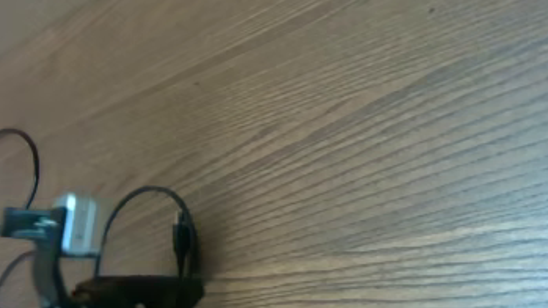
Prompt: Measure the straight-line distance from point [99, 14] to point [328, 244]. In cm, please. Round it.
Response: approx. 45 cm

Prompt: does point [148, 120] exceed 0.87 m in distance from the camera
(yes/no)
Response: no

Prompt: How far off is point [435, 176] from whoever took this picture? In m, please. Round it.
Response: approx. 0.35 m

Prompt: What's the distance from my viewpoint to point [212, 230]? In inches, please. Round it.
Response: approx. 18 in

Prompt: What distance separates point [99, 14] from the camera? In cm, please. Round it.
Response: approx. 67 cm

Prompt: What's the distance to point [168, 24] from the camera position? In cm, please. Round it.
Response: approx. 58 cm

